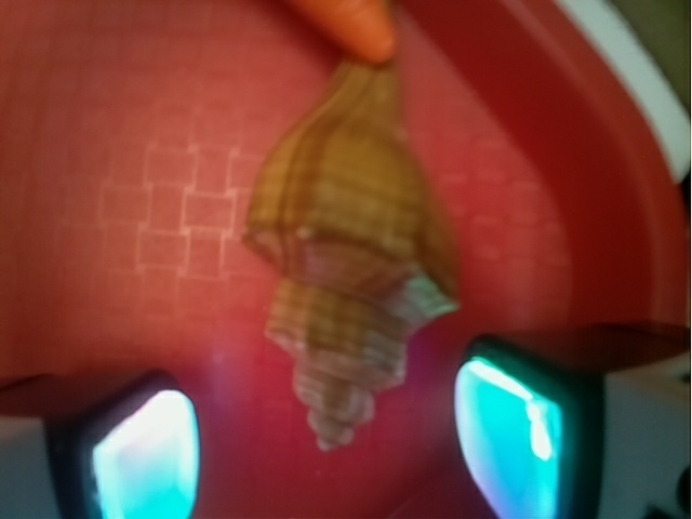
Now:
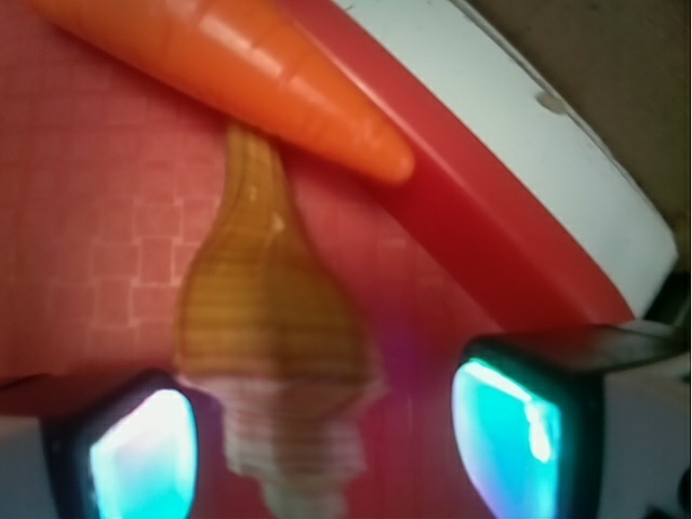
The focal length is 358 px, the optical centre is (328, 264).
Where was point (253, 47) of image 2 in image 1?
out of view
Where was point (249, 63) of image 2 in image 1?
out of view
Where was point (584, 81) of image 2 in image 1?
out of view
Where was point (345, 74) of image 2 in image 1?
out of view
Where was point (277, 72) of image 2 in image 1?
out of view
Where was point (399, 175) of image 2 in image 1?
moved
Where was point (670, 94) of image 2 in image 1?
out of view
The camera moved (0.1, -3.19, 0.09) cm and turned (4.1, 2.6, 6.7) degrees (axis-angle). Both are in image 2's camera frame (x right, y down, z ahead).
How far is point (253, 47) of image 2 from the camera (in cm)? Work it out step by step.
In image 1: out of view, so can't triangulate
Depth ≈ 5.5 cm
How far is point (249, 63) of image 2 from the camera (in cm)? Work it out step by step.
In image 1: out of view, so can't triangulate
Depth ≈ 5.6 cm
